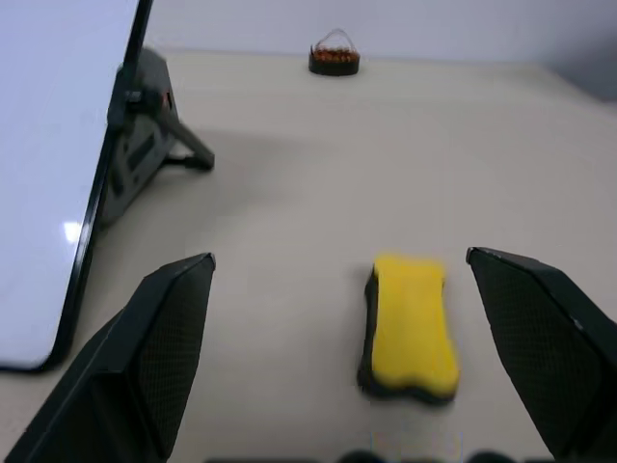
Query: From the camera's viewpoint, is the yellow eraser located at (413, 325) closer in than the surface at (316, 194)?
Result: yes
